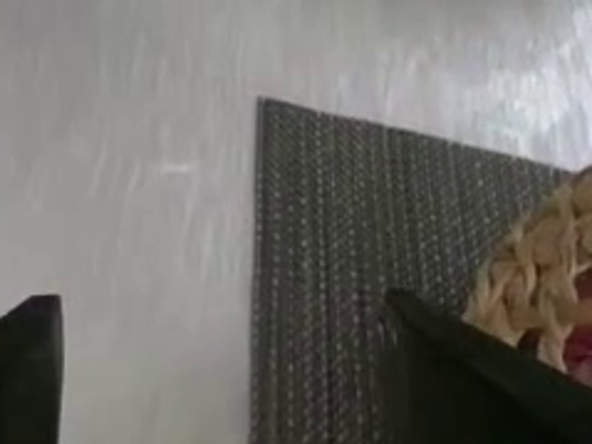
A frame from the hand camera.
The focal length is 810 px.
Prompt: Along the viewing direction, how far away is the spot at [13, 276]? Round it.
Response: 0.29 metres

Prompt: For this image, determine the depth of the spot at [13, 360]. Round it.
Response: 0.08 metres

Prompt: please estimate depth for the spot at [258, 152]
Round it.
Response: 0.37 metres

Prompt: How much distance separates the camera from the spot at [333, 31]? Round it.
Response: 0.42 metres

